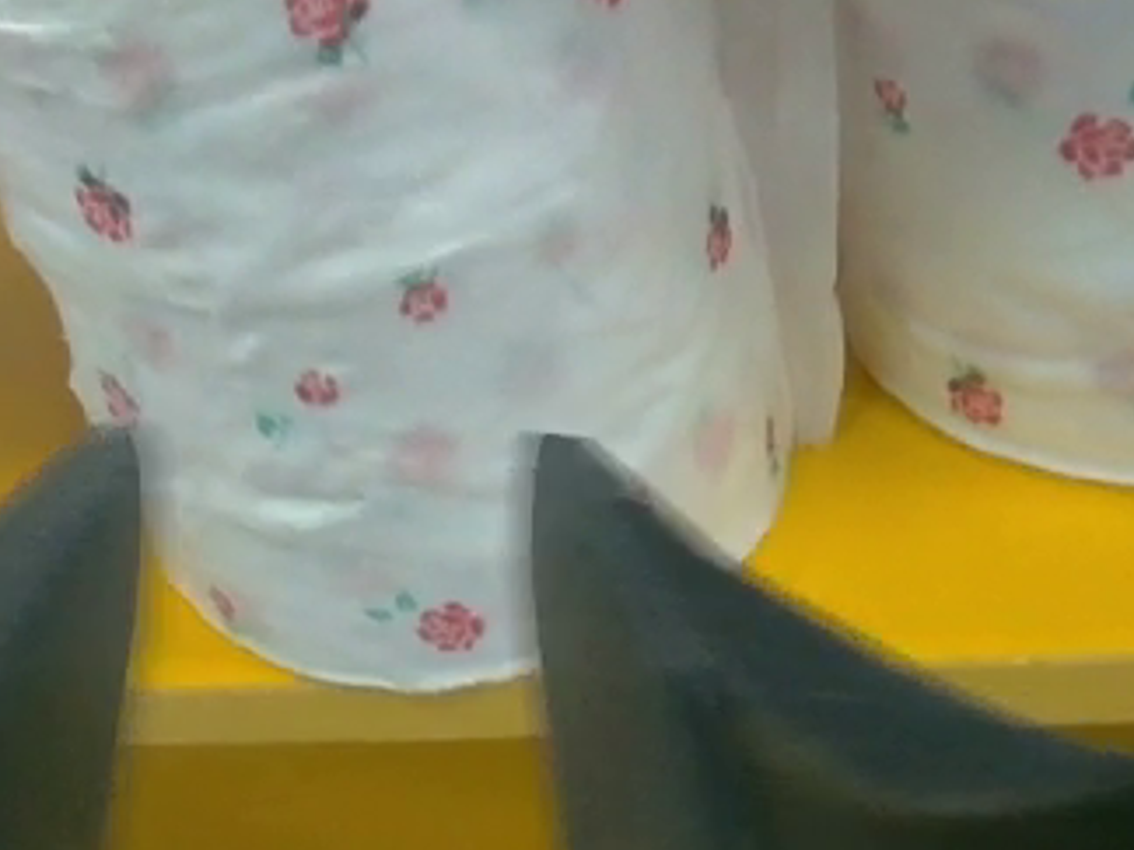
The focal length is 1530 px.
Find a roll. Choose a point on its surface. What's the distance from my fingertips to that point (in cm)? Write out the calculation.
Where the fingertips would meet: pixel (335, 461), depth ≈ 14.9 cm
Roll: pixel (414, 225), depth ≈ 17.8 cm
Forward = object depth − fingertip depth = 17.8 − 14.9 = 2.9 cm
Right of the fingertips ≈ 0.9 cm
Down from the fingertips ≈ -2.4 cm
Straight-line distance = √(forward² + right² + down²) = √(2.9² + 0.9² + (-2.4)²) = 3.9 cm
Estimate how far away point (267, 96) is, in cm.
16.8
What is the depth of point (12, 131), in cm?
18.2
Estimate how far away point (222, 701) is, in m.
0.231
